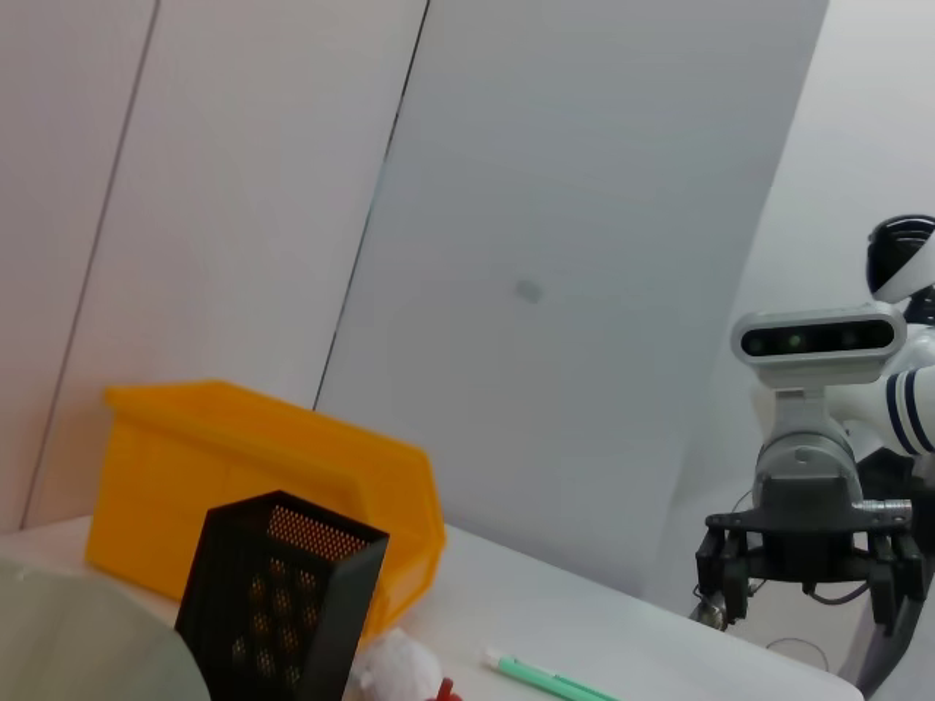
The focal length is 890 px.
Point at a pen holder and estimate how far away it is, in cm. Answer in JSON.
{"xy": [284, 576], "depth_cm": 41.9}
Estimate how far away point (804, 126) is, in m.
2.443
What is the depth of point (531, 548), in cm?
93.7
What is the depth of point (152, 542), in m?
0.573
